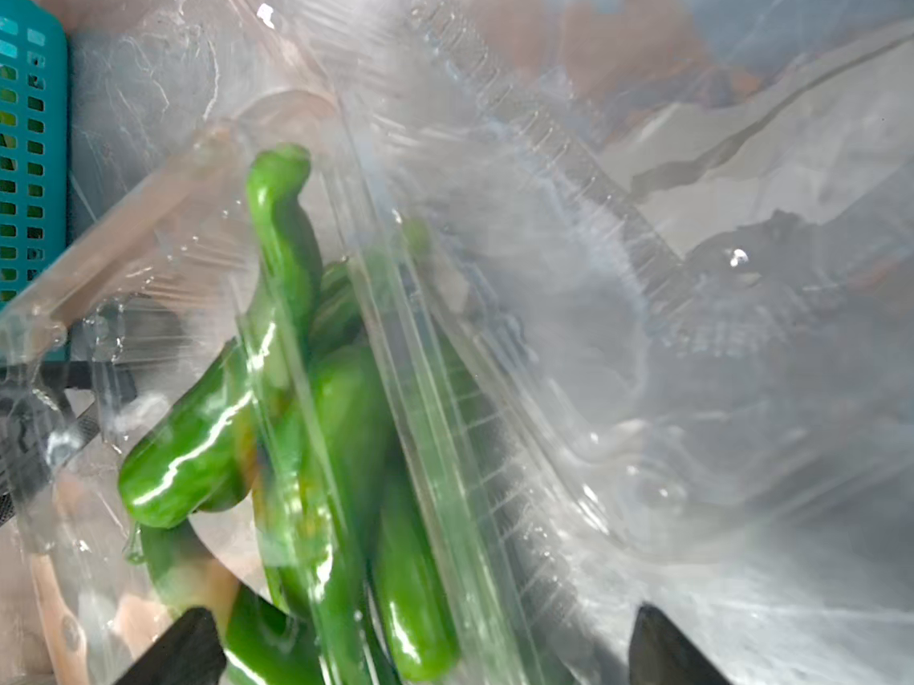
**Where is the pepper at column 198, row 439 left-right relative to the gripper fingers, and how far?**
Left by 57 mm

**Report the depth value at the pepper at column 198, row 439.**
About 136 mm

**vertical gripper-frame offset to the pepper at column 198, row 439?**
Up by 4 mm

